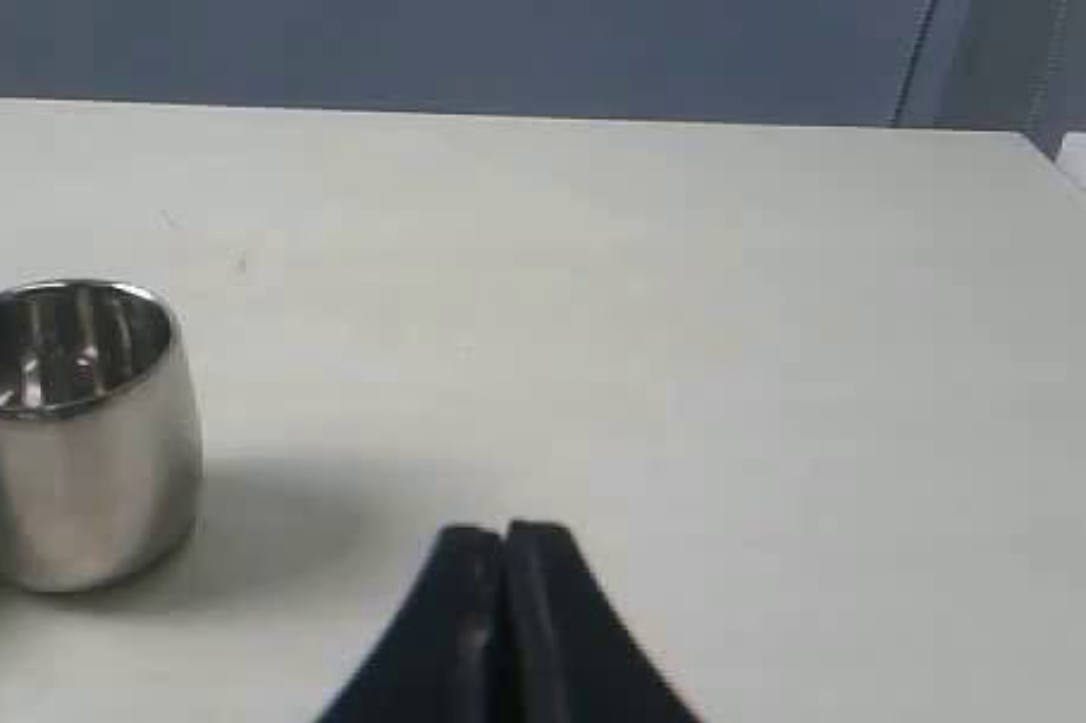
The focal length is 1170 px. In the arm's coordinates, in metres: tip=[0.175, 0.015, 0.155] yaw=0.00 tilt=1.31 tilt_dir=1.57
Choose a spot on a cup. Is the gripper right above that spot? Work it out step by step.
Cup: at (65, 442)
Going straight down, the gripper lands: below the picture
Gap right in the picture ≈ -0.113 m
Gap up in the picture ≈ 0.158 m
Picture right, in the arm's axes = (cos(yaw), sin(yaw)) = (cos(0.00), sin(0.00)) = (1.000, 0.000)
Picture up, in the arm's axes = (-sin(yaw), cos(yaw)) = (0.000, 1.000)
Move = gap right × picture right + gap up × picture up = -0.113 × (1.000, 0.000) + 0.158 × (0.000, 1.000) = (-0.113, 0.158) m
New position = tip + move = (0.175, 0.015) + (-0.113, 0.158) = (0.062, 0.173) m
Distance to move = √((-0.113)² + 0.158²) = 0.194 m
Lined up (within 0.02 m)? 0.194 ≥ 0.02, so no
